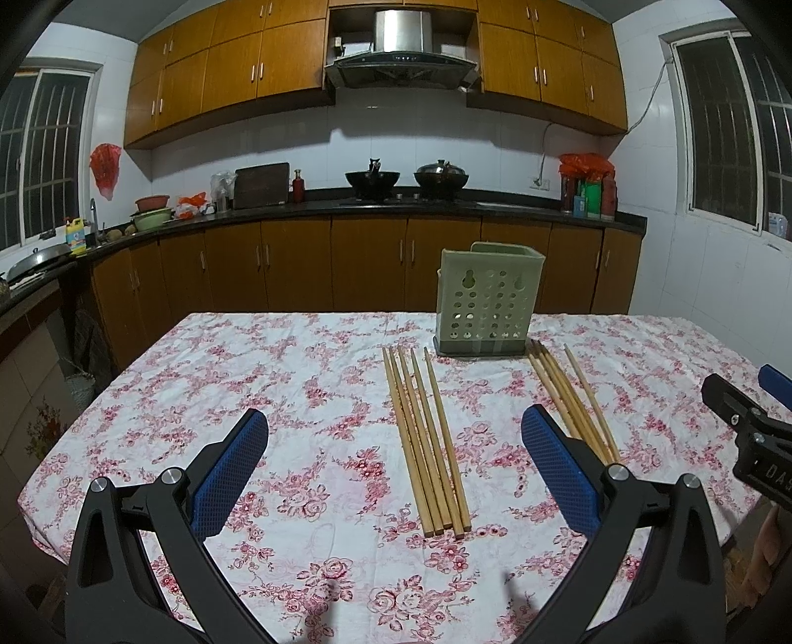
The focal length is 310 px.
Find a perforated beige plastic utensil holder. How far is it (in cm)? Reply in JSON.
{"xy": [488, 287], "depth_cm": 36.8}
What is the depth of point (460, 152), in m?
1.819
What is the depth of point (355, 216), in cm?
144.9
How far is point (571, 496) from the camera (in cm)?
6.7
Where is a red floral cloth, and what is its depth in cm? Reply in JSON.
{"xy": [322, 549], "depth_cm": 16.3}
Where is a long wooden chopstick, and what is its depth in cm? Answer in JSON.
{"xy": [433, 381], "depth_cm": 35.1}
